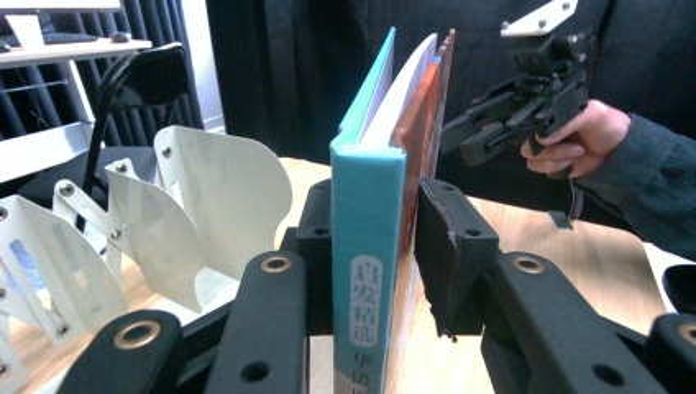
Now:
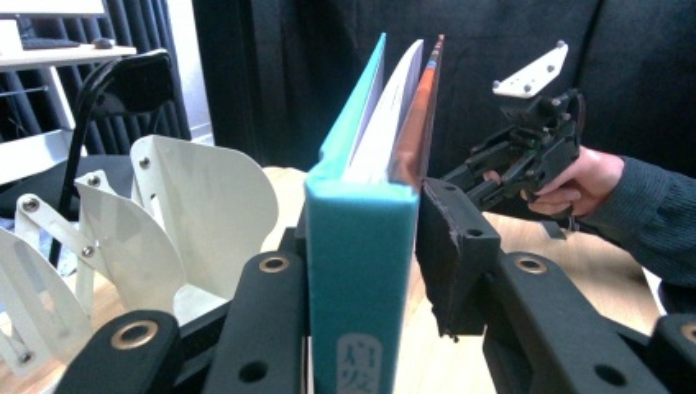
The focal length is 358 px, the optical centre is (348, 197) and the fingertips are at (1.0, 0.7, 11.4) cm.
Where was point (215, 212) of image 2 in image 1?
[232, 199]
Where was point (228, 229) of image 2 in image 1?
[245, 215]
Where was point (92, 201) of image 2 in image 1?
[120, 187]
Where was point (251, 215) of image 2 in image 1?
[266, 203]
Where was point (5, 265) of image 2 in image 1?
[46, 245]
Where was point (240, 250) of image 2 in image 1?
[256, 235]
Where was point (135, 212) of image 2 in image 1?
[159, 197]
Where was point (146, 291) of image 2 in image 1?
[169, 273]
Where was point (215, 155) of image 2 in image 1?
[233, 144]
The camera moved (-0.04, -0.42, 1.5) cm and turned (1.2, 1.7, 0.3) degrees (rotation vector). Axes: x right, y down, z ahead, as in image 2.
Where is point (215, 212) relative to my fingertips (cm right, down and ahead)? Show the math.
In image 1: (232, 199)
Lens distortion: small
Corrected for the turn = (232, 199) rotated by (-1.2, -1.7, -0.3) degrees = (220, 207)
Disparity in x = 220 - 215 = 5 px, too small to triangulate
Depth: about 32.5 cm
Right of the camera = (x - centre x) * depth / focal length = (215 - 348) * 32.5 / 358 = -12.1 cm
Down from the camera = (y - centre y) * depth / focal length = (212 - 197) * 32.5 / 358 = 1.4 cm
From the fingertips = (right, down, depth) - fingertips = (-12.1, 1.4, 32.5) - (1.0, 0.7, 11.4) = (-13.1, 0.7, 21.1) cm
Between the fingers? no
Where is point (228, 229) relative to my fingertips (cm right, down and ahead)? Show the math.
In image 1: (245, 215)
Lens distortion: small
Corrected for the turn = (245, 215) rotated by (-1.2, -1.7, -0.3) degrees = (233, 223)
Disparity in y = 223 - 229 = -6 px, too small to triangulate
Depth: about 32.6 cm
Right of the camera = (x - centre x) * depth / focal length = (228 - 348) * 32.6 / 358 = -10.9 cm
Down from the camera = (y - centre y) * depth / focal length = (229 - 197) * 32.6 / 358 = 2.9 cm
From the fingertips = (right, down, depth) - fingertips = (-10.9, 2.9, 32.6) - (1.0, 0.7, 11.4) = (-11.9, 2.2, 21.2) cm
Between the fingers? no
